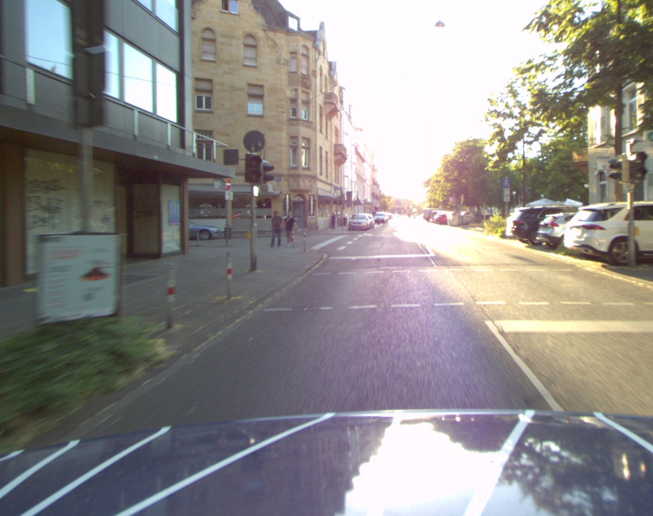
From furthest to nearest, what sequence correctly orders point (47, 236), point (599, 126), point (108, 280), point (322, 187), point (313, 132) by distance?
point (322, 187)
point (313, 132)
point (599, 126)
point (47, 236)
point (108, 280)

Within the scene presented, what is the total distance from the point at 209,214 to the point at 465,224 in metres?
25.3

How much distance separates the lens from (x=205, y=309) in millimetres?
7514

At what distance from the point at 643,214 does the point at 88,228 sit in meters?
14.3

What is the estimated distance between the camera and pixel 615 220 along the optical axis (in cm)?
937

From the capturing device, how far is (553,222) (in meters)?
13.7

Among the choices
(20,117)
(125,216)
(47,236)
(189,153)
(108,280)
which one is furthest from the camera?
(189,153)

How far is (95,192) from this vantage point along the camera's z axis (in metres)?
10.8

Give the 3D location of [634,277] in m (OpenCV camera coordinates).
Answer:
(7.53, 0.54, 8.34)

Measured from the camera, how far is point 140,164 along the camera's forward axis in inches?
409

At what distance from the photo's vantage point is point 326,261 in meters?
14.1

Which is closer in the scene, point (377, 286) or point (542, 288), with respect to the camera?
point (542, 288)

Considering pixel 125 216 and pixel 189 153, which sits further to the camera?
pixel 189 153

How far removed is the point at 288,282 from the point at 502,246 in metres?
11.2

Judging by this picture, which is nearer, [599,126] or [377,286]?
[377,286]

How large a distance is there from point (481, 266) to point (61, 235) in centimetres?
1045

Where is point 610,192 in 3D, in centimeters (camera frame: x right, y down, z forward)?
(1672, -372, 1982)

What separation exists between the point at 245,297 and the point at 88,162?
527cm

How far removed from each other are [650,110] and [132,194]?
16132 millimetres

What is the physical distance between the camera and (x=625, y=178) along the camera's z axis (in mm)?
8599

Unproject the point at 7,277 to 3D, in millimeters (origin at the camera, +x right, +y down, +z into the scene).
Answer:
(-5890, 291, 8805)

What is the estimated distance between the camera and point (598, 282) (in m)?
8.18

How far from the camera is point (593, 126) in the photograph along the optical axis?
69.7 ft
